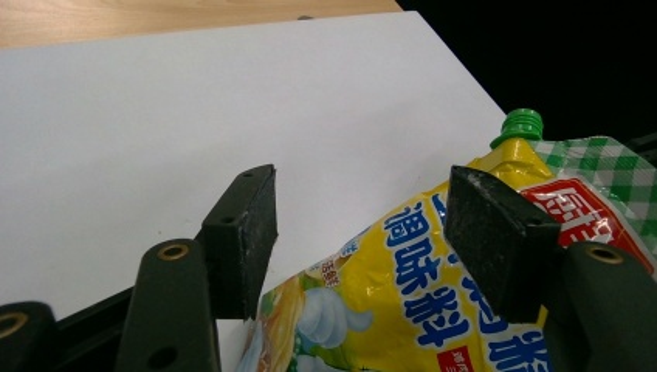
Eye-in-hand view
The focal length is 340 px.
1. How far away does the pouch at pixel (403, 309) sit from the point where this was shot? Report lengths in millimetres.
130
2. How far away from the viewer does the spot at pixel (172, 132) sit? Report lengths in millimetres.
251
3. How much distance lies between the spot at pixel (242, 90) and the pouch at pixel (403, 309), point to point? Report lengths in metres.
0.244
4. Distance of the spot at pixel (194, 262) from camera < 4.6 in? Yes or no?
Yes
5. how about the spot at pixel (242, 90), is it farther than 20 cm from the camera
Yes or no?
Yes
